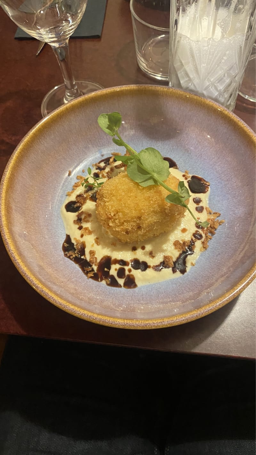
Q: What's the camera's distance to the plated appetizer?
A: It's roughly 32.9 cm from the lens.
Q: How long is the fried breaded croquette from one end to the other?
A: Approximately 7.1 cm.
Q: From this photo, how wide is the creamy white puree?
A: Something like 11.0 cm.
Q: Quick question, how long is the pea shoot garnish located at <145, 165>?
A: Probably 12.0 cm.
